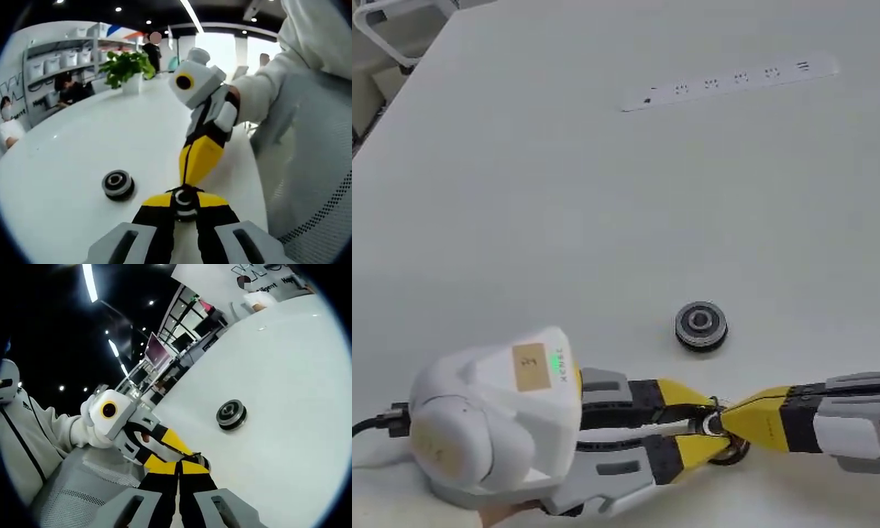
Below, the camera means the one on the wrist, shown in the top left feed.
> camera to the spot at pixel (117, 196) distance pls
About 12.4 cm
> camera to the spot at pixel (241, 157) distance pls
About 19.2 cm
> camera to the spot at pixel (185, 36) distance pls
About 412.5 cm
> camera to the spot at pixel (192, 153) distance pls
About 12.4 cm
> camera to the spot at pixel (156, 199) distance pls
About 9.0 cm
